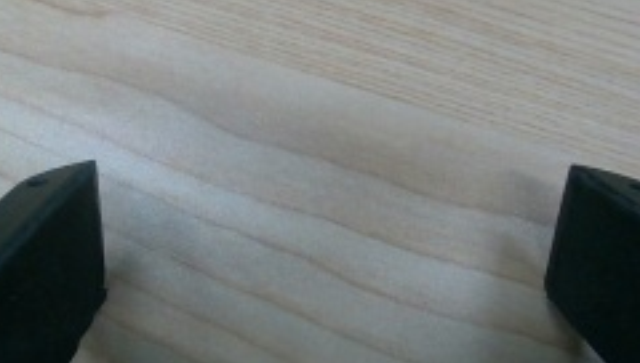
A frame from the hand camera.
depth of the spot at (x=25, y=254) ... 6.5 cm
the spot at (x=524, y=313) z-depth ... 10.5 cm
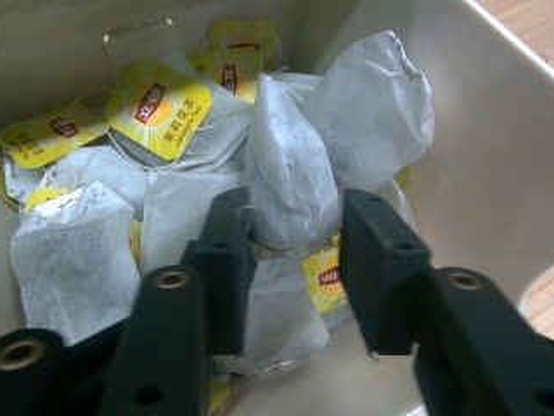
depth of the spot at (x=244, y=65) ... 14.5 cm
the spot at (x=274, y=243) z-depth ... 9.5 cm
